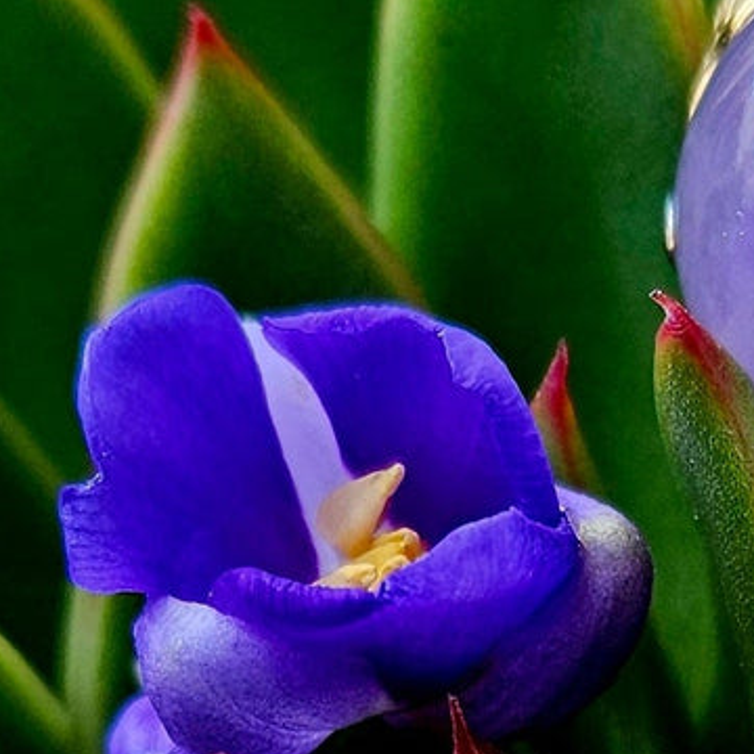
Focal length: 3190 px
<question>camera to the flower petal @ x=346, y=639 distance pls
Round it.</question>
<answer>0.08 meters.</answer>
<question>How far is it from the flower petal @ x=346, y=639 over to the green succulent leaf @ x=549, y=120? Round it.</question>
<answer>0.03 meters.</answer>
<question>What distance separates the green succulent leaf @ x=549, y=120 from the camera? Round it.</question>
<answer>0.10 meters.</answer>
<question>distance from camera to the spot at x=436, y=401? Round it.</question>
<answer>0.09 meters.</answer>
